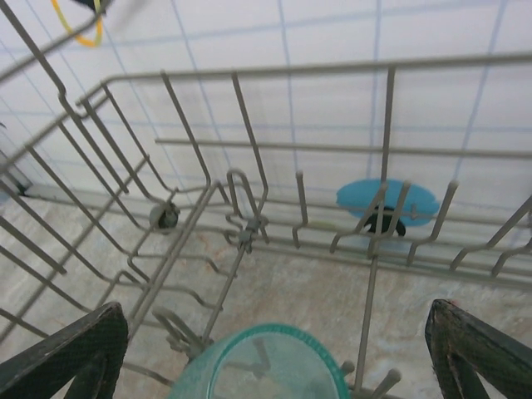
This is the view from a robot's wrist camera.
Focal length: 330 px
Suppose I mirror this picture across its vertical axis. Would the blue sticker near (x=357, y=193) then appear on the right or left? left
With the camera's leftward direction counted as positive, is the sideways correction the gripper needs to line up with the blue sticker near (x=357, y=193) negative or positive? negative
